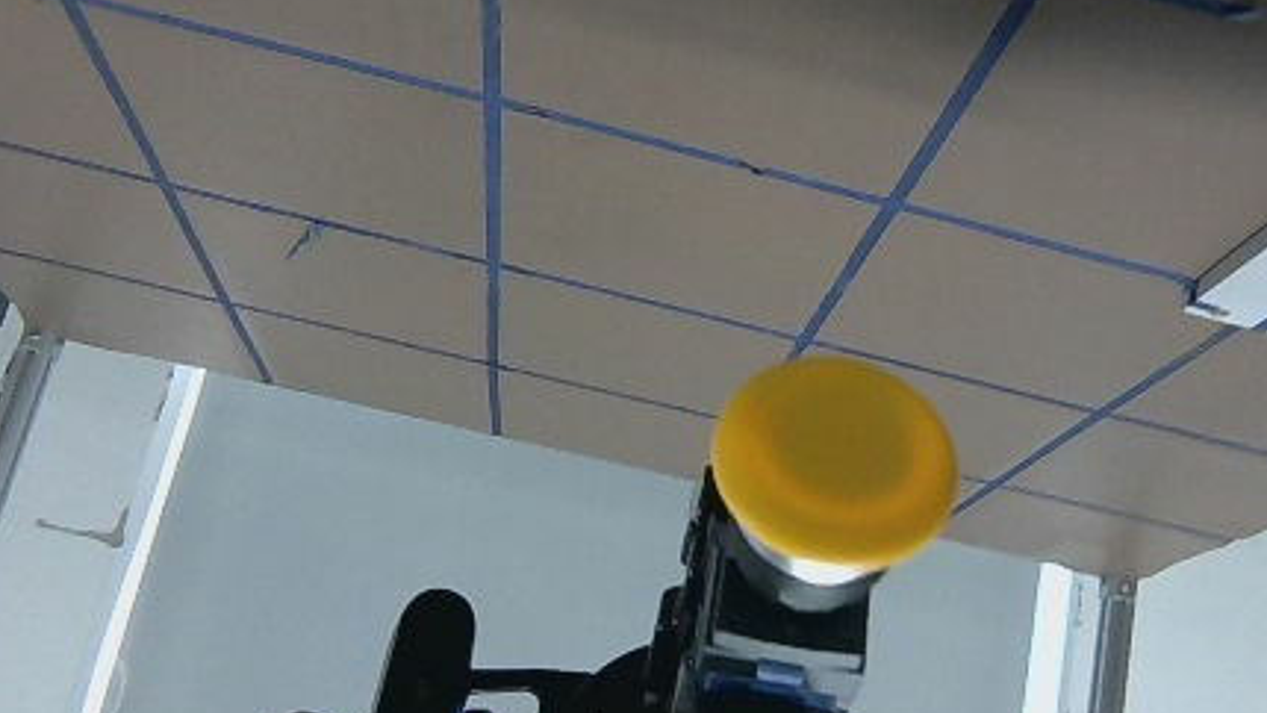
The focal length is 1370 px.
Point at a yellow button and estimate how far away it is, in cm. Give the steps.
Location: (832, 461)
Endpoints: (713, 437), (956, 486)
Span in the image = sqrt((956 - 713)^2 + (486 - 437)^2) = 248 px
True span ≈ 5.8 cm
Distance from the camera = focal length * true span / span in the image = 1370 * 5.8 / 248 = 32.0 cm
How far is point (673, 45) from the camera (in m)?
0.692
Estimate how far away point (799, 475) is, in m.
0.313
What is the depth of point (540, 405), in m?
1.323
